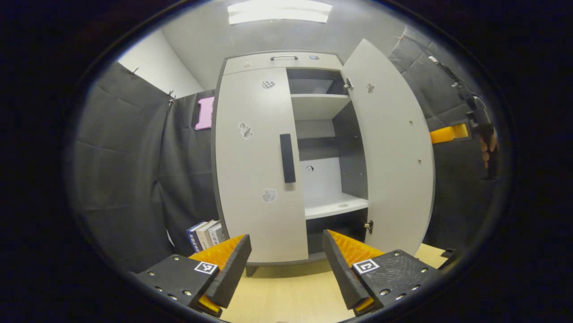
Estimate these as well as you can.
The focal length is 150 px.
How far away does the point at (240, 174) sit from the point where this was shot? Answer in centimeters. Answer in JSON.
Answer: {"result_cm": 41.6}
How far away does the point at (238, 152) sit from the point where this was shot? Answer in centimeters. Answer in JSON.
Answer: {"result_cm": 42.1}
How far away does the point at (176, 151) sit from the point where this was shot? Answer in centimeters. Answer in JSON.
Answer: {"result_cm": 87.6}
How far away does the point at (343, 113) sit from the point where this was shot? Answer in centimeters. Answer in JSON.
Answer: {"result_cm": 57.3}
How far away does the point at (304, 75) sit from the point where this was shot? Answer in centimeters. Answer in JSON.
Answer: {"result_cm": 51.8}
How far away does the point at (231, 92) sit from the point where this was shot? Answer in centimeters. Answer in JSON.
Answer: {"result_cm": 44.2}
